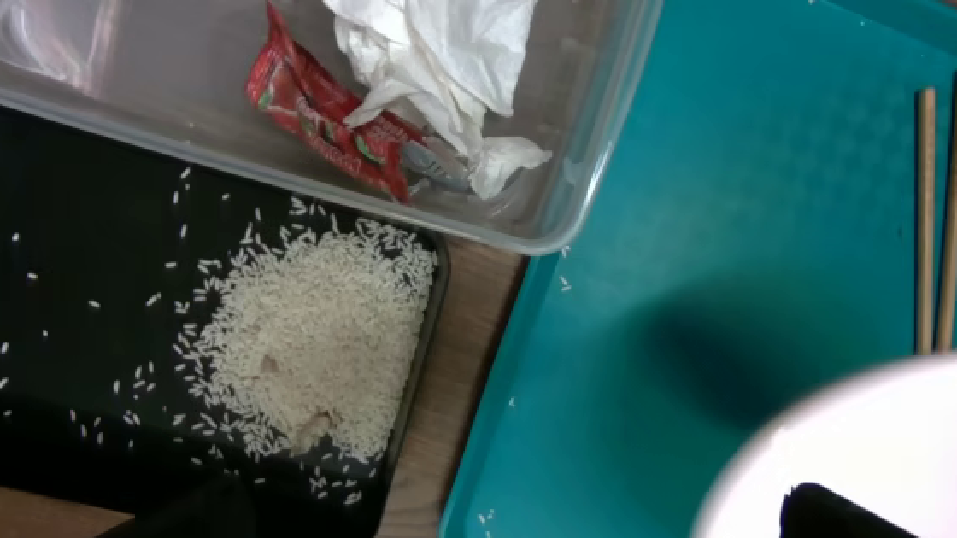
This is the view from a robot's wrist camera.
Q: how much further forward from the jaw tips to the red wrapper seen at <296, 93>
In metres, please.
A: Around 0.199 metres.
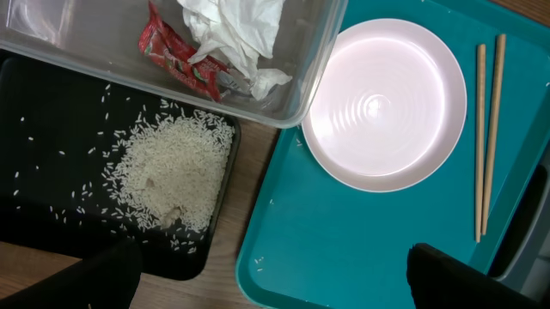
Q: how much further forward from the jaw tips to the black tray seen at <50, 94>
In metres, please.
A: Around 0.221 metres.
